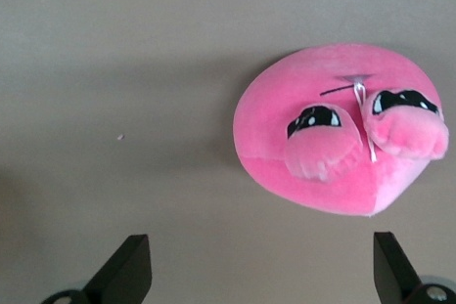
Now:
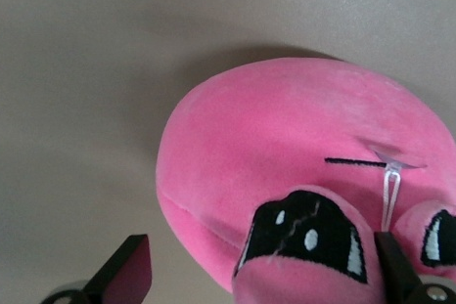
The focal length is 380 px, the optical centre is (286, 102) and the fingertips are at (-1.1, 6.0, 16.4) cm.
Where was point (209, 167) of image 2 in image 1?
[261, 125]
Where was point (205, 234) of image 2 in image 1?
[272, 164]
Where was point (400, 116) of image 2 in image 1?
[363, 59]
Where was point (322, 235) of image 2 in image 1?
[317, 117]
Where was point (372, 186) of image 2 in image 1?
[350, 97]
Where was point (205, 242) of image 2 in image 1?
[275, 169]
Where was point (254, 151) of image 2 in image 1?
[281, 105]
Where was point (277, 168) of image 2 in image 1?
[295, 109]
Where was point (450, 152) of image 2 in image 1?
[406, 69]
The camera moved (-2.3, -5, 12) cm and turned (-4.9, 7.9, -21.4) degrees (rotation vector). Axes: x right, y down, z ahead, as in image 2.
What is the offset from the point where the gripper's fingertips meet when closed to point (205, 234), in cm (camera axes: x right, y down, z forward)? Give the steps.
Same point in image 1: (272, 164)
Lens distortion: small
Without the rotation = (272, 164) rotated by (4.9, -7.9, 21.4) degrees = (204, 113)
Parallax in y = 113 - 234 = -121 px
Pixels from centre = 113 - 102 = 11 px
Depth = (focal length · move down - pixels from centre · move ahead) / parallax = (380 · (-5) - 11 · 12) / (-121) = (-1900 - 132) / (-121) = -2032 / (-121) = 16.8 cm
Right of the camera = (x - centre x) · depth / focal length = (205 - 286) · 16.8 / 380 = -3.6 cm
Down from the camera = (y - centre y) · depth / focal length = (234 - 102) · 16.8 / 380 = 5.8 cm
From the fingertips = (right, down, depth) - fingertips = (-3.6, 5.8, 16.8) - (-1.1, 6.0, 16.4) = (-2.5, -0.2, 0.4) cm
Between the fingers? maybe
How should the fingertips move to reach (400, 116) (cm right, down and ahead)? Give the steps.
Same point in image 1: (363, 59)
Lens distortion: small
Without the rotation = (363, 59) rotated by (4.9, -7.9, 21.4) degrees = (327, 49)
Parallax in x = 327 - 400 = -73 px
Pixels from centre = 327 - 286 = 41 px
Depth = (focal length · move right - pixels from centre · move ahead) / parallax = (380 · (-2.3) - 41 · 12) / (-73) = (-874 - 492) / (-73) = -1366 / (-73) = 18.7 cm
Right of the camera = (x - centre x) · depth / focal length = (400 - 286) · 18.7 / 380 = 5.6 cm
Down from the camera = (y - centre y) · depth / focal length = (116 - 102) · 18.7 / 380 = 0.7 cm
From the fingertips = (right, down, depth) - fingertips = (5.6, 0.7, 18.7) - (-1.1, 6.0, 16.4) = (6.7, -5.3, 2.3) cm
Between the fingers? no
